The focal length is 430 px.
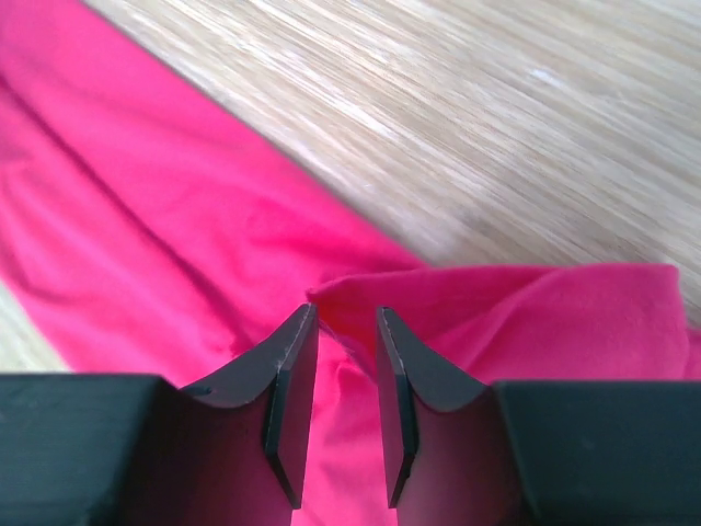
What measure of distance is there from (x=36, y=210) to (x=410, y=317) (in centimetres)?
26.3

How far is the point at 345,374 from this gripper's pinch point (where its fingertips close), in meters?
0.056

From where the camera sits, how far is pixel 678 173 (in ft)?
0.516

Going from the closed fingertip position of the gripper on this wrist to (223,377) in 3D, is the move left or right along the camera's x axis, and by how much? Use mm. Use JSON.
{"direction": "left", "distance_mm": 22}

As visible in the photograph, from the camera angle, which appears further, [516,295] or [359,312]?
[359,312]

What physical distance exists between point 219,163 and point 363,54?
9.3cm

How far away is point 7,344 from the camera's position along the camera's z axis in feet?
0.988

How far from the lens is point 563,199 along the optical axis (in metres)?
0.171

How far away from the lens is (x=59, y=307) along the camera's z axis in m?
0.276

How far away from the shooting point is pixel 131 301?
256 mm

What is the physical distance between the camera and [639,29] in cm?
16.0

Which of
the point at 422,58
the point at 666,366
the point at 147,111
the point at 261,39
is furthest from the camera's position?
the point at 147,111

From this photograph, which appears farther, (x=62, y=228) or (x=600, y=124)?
(x=62, y=228)

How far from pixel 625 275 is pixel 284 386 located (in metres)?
0.138

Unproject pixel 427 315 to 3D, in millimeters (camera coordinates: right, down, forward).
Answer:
(32, 22, 181)

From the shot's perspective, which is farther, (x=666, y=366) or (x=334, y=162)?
(x=334, y=162)

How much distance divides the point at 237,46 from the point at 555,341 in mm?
209

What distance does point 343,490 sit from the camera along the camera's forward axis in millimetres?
191

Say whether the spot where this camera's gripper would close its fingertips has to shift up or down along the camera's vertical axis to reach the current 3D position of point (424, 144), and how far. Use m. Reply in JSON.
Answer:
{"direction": "up", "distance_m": 0.071}

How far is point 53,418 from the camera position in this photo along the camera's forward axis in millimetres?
33

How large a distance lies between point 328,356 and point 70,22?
26.5 cm

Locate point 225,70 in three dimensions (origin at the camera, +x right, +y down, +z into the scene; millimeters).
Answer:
(-68, -102, 227)

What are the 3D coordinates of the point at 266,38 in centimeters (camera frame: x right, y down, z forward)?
(-4.4, -11.4, 21.8)

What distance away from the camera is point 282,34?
0.215 metres

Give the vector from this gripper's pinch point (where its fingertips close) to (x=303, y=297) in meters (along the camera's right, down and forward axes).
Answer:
(-0.020, -0.001, 0.057)

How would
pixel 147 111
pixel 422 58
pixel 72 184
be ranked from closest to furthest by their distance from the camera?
pixel 422 58
pixel 147 111
pixel 72 184

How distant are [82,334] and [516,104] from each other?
282 millimetres
